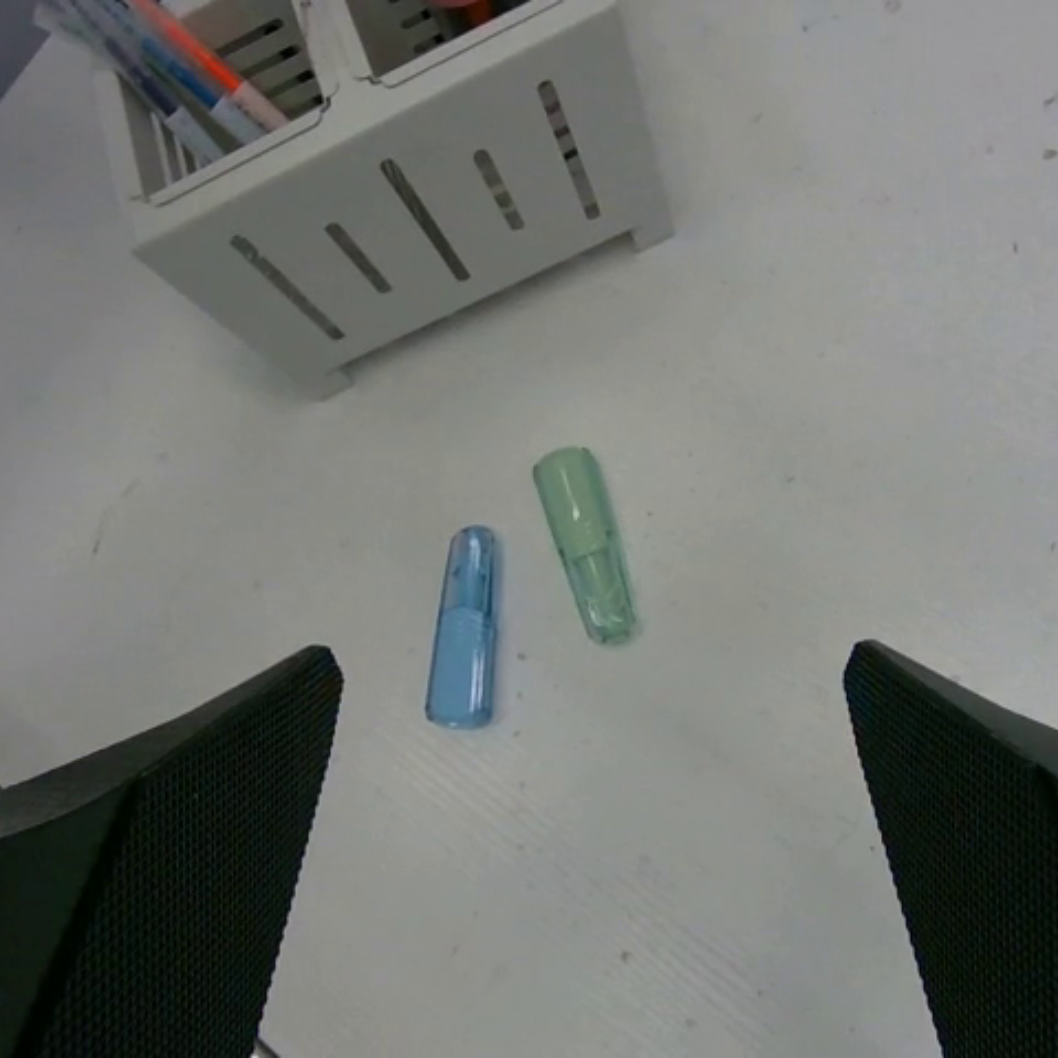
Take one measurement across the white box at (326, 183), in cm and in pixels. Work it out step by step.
Physical span ~ 18.5 cm
Opposite edges: (136, 230), (639, 108)
Span in the image = sqrt((639 - 136)**2 + (230 - 108)**2) = 518 px
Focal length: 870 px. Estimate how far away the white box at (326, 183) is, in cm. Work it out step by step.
Depth = focal length * physical span / span in the image = 870 * 18.5 / 518 = 31.1 cm
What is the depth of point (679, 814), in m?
0.333
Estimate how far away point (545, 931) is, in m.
0.333
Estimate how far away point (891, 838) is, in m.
0.130
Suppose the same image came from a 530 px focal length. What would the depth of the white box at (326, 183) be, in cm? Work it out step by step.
Depth = focal length * physical span / span in the image = 530 * 18.5 / 518 = 18.9 cm
